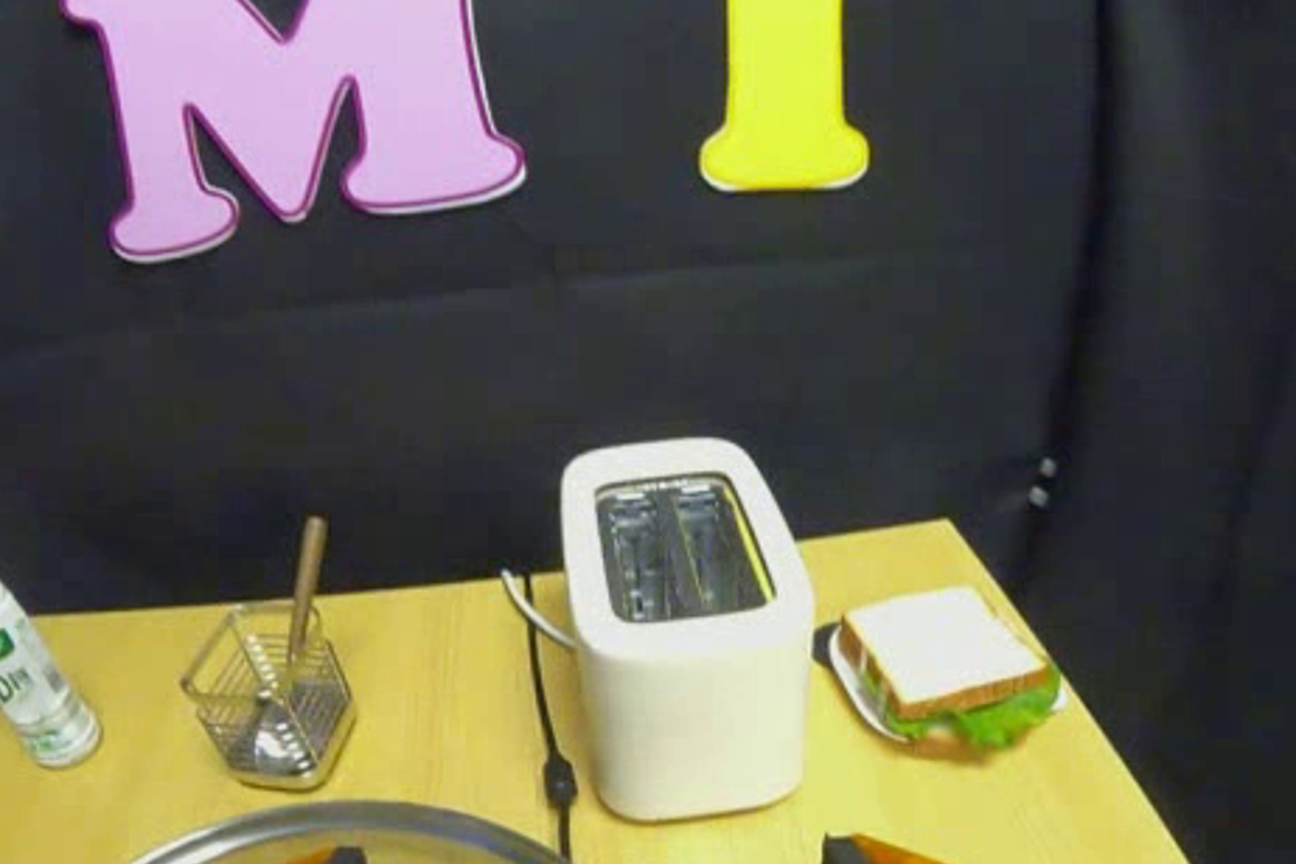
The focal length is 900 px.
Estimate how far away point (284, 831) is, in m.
0.39
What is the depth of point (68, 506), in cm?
84.6
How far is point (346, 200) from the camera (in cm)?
75.3
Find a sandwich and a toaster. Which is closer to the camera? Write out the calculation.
Sandwich: pixel (941, 671), depth ≈ 53.2 cm
Toaster: pixel (683, 626), depth ≈ 45.2 cm
Comparison: 45.2 < 53.2
Closer to the camera: toaster
